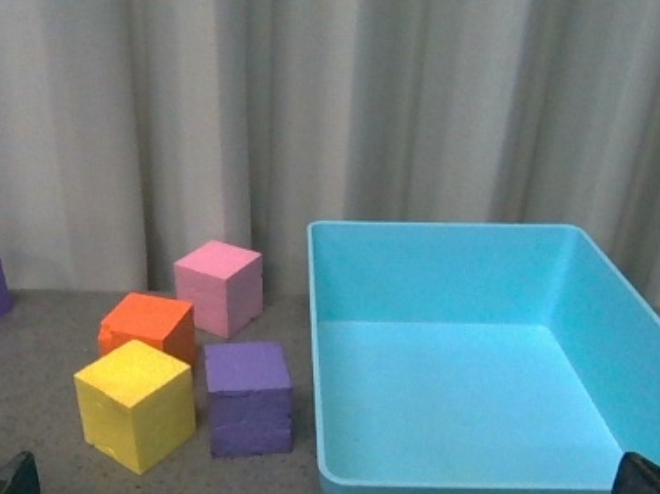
distance from the point at 226,451 to the point at 510,444 (cm): 20.9
more distant: the point at 140,0 or the point at 510,444: point at 140,0
camera depth of the point at 650,298 (cm): 77.5
true distance the point at 107,139 to the point at 650,298 (cm): 58.3
distance camera to the point at 575,83 (cm): 70.8
sensor-to-point at 624,169 distance (cm): 70.9
the point at 107,139 depth (from camera) (cm): 64.2
the point at 226,451 depth (from camera) (cm): 48.4
